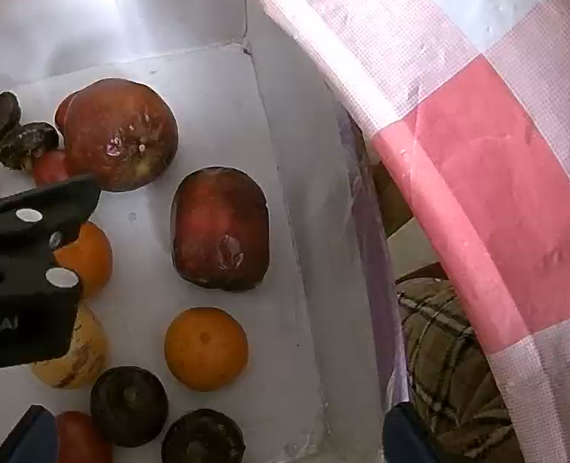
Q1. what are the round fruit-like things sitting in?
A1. a pale box or tray

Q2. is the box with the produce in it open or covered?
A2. it's open at the top, so you can see the items inside.

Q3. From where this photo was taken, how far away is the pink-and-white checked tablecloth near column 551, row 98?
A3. approx. 8.1 centimetres

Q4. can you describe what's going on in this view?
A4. a black gripper is reaching in from the left over a pale, shallow box holding several round fruit- or vegetable-like items in dark red, orange, yellowish and dark brown. a checked cloth hangs across the right side, and some brown plaid fabric shows below it.

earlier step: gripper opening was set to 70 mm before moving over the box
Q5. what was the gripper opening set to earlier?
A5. 70 mm

